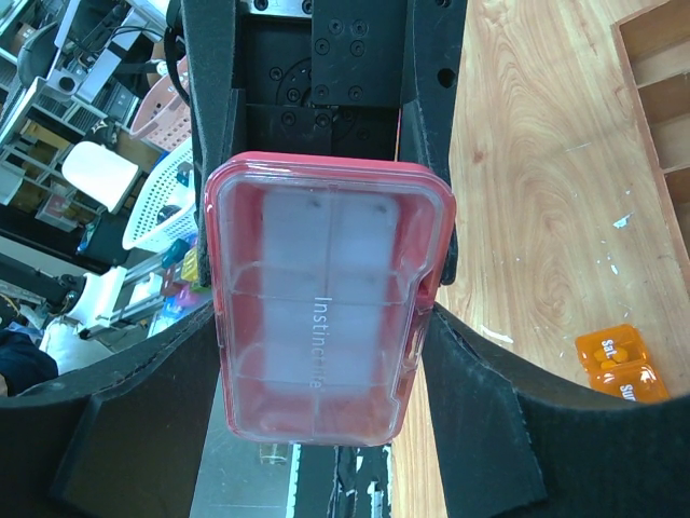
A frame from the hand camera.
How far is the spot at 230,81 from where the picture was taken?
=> 0.143m
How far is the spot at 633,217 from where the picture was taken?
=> 0.336m
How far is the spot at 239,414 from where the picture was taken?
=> 0.112m
